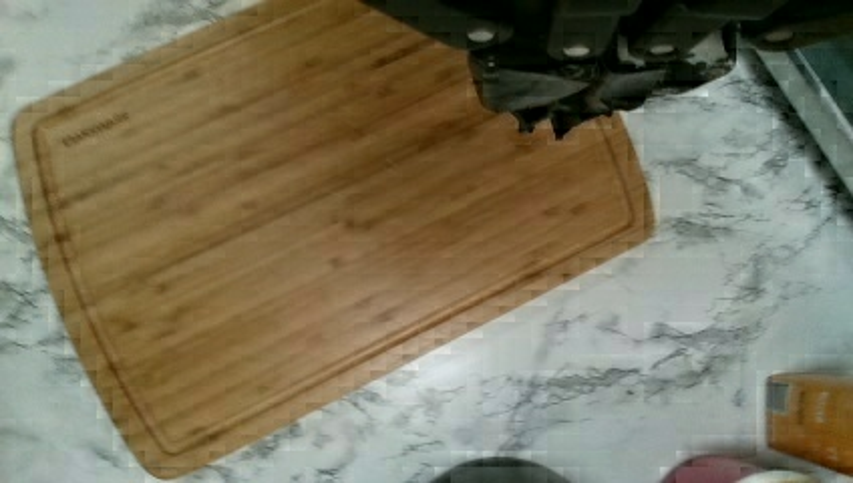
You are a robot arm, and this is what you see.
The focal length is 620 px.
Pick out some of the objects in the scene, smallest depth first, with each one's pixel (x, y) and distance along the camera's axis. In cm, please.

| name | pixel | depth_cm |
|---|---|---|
| orange box | [809, 415] | 41.3 |
| wooden cutting board | [242, 224] | 44.4 |

